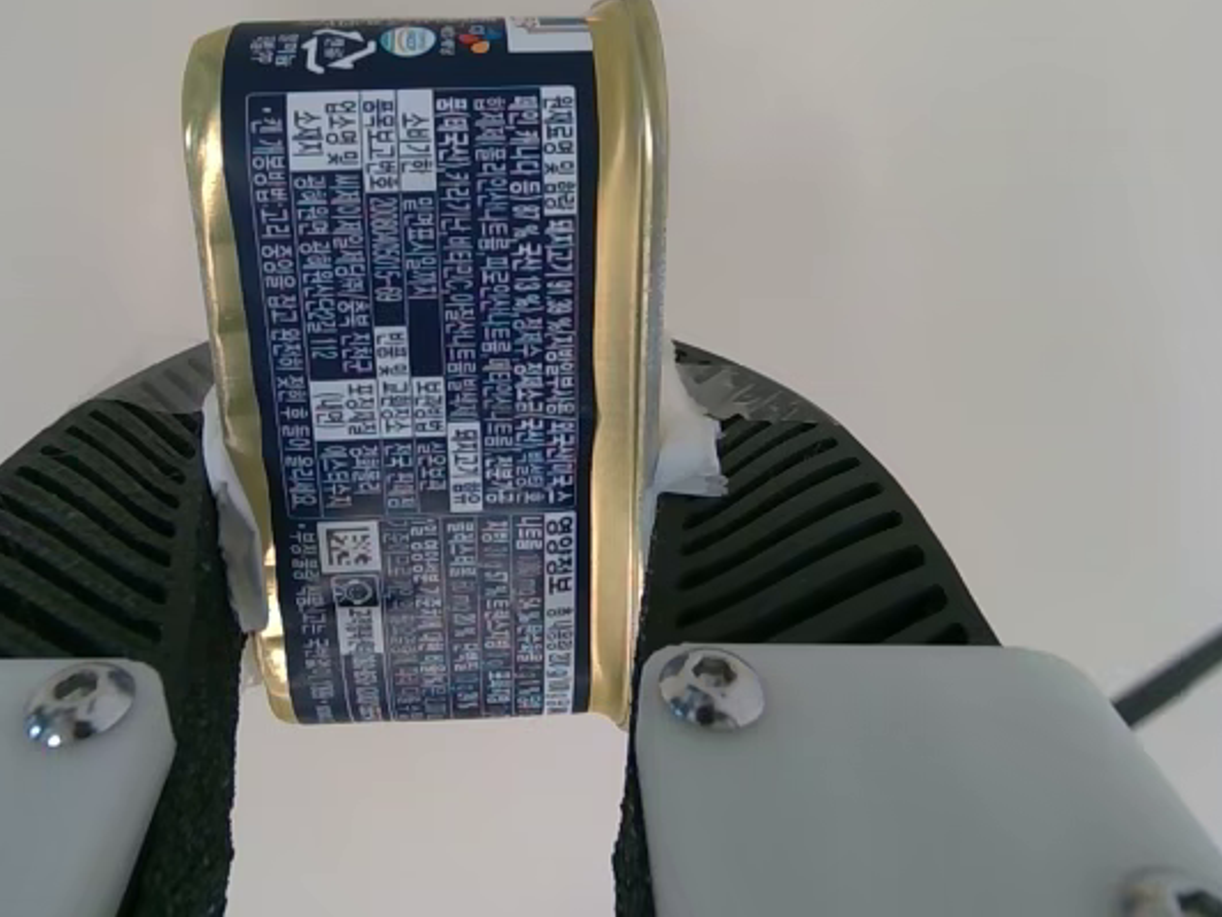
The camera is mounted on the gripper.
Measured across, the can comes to 4.5 cm.
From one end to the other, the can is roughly 7.6 cm.
